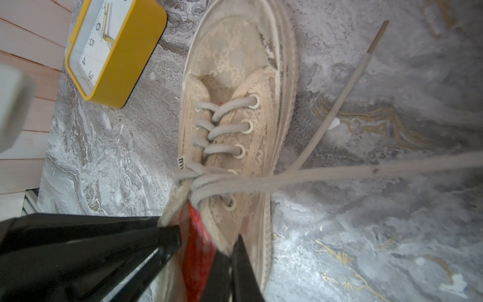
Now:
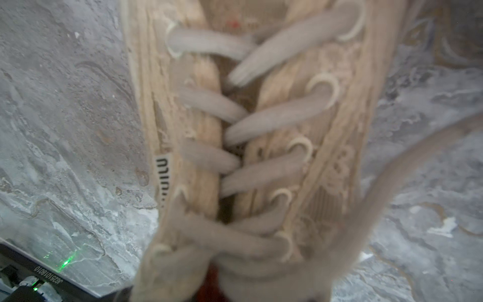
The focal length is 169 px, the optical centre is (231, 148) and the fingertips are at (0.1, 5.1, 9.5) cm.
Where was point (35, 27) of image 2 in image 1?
[157, 111]
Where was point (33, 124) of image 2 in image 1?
[133, 163]
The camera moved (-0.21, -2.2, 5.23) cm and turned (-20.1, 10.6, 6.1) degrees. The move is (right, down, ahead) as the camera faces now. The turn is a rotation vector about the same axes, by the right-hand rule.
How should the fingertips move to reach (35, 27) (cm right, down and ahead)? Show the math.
Same point in image 1: (157, 111)
Lens distortion: small
Without the rotation = (157, 111) rotated by (20.1, -10.6, -6.1) degrees = (91, 44)
Shift in x = 91 - 35 = 56 px
Pixels from centre = 91 - 231 = -140 px
Depth = (focal length * move right - pixels from centre * move ahead) / shift = (169 * (-0.21) - (-140) * 5.23) / 56 = (-35.49 - (-732.2)) / 56 = 696.71 / 56 = 12.4 cm
Right of the camera: about -14.5 cm
Down from the camera: about -8.4 cm
Offset = (right, down, depth) - fingertips = (-14.5, -8.4, 12.4) - (0.1, 5.1, 9.5) = (-14.6, -13.5, 2.9) cm
Is that point where the fingertips would close? no
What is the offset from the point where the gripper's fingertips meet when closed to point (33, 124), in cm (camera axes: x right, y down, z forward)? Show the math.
Same point in image 1: (133, 163)
Lens distortion: small
Without the rotation = (133, 163) rotated by (20.1, -10.6, -6.1) degrees = (82, 115)
Shift in x = 82 - 33 = 49 px
Pixels from centre = 82 - 231 = -149 px
Depth = (focal length * move right - pixels from centre * move ahead) / shift = (169 * (-0.21) - (-149) * 5.23) / 49 = (-35.49 - (-779.27)) / 49 = 743.78 / 49 = 15.2 cm
Right of the camera = (x - centre x) * depth / focal length = (33 - 231) * 15.2 / 169 = -17.8 cm
Down from the camera = (y - centre y) * depth / focal length = (124 - 148) * 15.2 / 169 = -2.2 cm
Offset = (right, down, depth) - fingertips = (-17.8, -2.2, 15.2) - (0.1, 5.1, 9.5) = (-17.9, -7.3, 5.7) cm
Is that point where the fingertips would close? no
